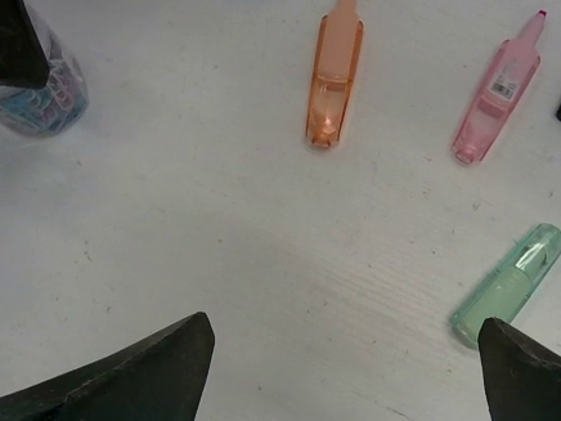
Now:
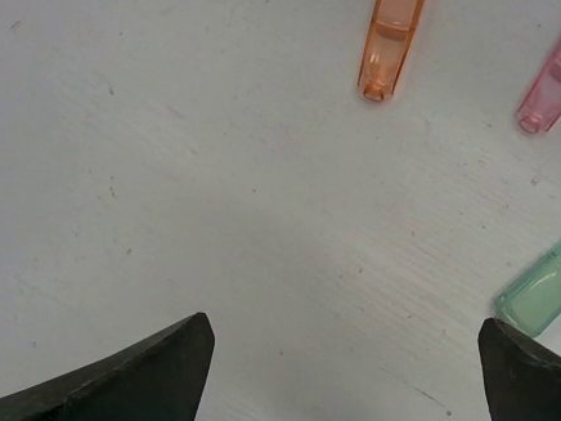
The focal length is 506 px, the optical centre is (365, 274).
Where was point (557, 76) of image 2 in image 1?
[485, 110]
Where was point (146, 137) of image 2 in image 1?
[114, 201]
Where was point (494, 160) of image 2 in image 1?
[437, 190]
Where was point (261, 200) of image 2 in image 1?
[227, 248]
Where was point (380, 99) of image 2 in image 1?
[327, 146]
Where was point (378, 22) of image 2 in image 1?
[319, 77]
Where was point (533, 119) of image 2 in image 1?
[467, 150]
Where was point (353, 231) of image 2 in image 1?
[314, 268]
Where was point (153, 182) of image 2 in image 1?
[125, 242]
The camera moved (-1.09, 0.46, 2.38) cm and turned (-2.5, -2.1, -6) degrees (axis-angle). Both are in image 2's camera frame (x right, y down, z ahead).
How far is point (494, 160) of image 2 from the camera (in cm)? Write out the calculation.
Same point in image 1: (437, 190)
Lens distortion: small
Corrected for the turn = (437, 190) rotated by (2.5, 2.1, 6) degrees = (466, 176)
Shift in x = 466 − 494 = -28 px
Pixels from centre = 466 − 365 = 101 px
Depth = (focal length × move right − pixels from centre × move ahead) ÷ shift = (506 × (-1.09) − 101 × 2.38) ÷ (-28) = (-551.54 − 240.38) ÷ (-28) = -791.92 ÷ (-28) = 28.3 cm
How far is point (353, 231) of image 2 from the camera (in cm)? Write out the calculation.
Same point in image 1: (314, 268)
Lens distortion: small
Corrected for the turn = (314, 268) rotated by (2.5, 2.1, 6) degrees = (335, 242)
Shift in x = 335 − 353 = -18 px
Pixels from centre = 335 − 365 = -30 px
Depth = (focal length × move right − pixels from centre × move ahead) ÷ shift = (506 × (-1.09) − (-30) × 2.38) ÷ (-18) = (-551.54 − (-71.4)) ÷ (-18) = -480.14 ÷ (-18) = 26.7 cm
